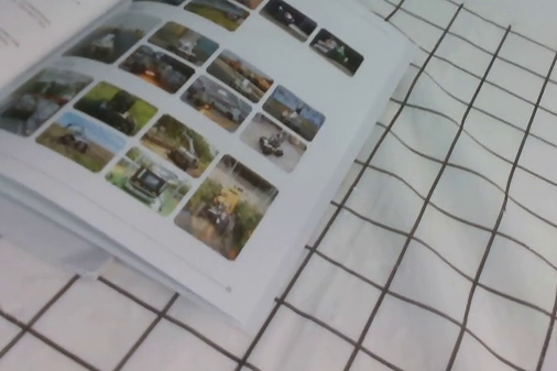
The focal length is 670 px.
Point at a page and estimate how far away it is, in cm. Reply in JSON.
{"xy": [199, 127], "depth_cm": 41.0}
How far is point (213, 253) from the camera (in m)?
0.365
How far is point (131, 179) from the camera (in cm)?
36.9
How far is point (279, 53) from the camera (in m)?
0.478
